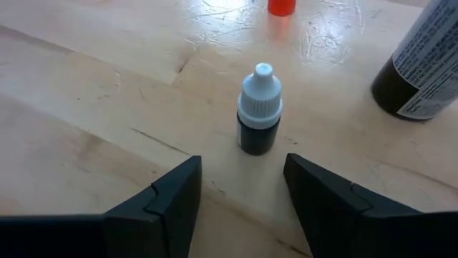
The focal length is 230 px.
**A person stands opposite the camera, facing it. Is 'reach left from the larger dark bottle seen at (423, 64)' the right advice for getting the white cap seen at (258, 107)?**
no

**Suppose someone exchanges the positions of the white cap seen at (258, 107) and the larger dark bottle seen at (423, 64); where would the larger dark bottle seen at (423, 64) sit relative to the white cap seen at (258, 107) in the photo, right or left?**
left

